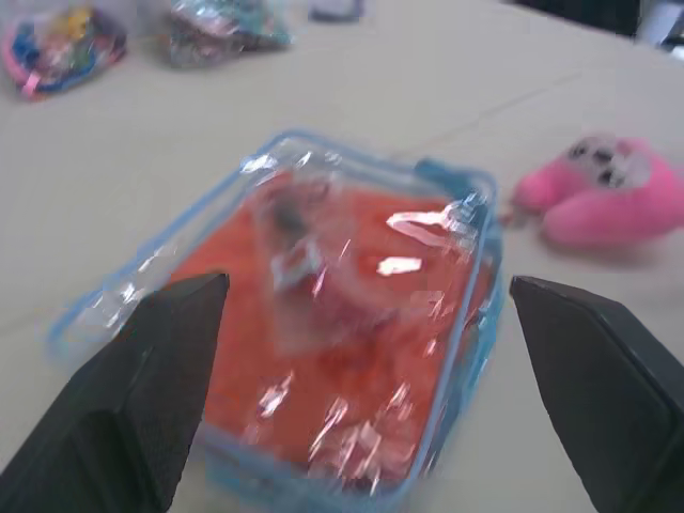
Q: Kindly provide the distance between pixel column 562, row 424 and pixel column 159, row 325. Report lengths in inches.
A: 2.9
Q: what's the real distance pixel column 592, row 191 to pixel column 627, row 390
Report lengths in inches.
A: 9.9
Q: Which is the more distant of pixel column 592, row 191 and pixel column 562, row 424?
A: pixel column 592, row 191
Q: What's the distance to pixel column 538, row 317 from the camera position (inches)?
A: 3.5
